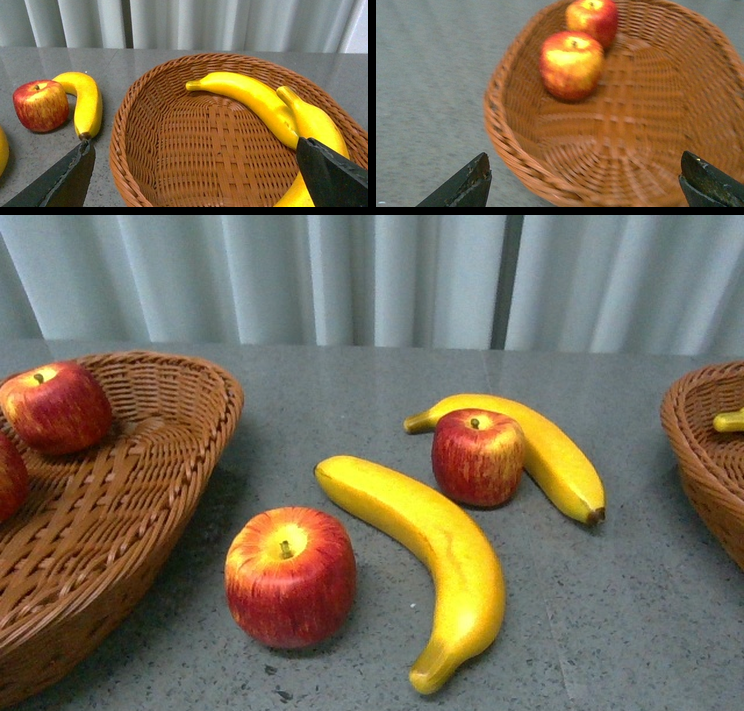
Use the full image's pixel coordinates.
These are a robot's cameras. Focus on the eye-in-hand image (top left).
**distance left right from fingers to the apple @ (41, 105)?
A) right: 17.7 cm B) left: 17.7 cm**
B

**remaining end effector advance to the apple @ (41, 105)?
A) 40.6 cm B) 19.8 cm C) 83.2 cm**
B

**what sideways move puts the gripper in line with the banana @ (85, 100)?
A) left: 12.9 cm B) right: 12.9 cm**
A

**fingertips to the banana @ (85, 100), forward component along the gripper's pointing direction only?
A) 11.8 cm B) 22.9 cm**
B

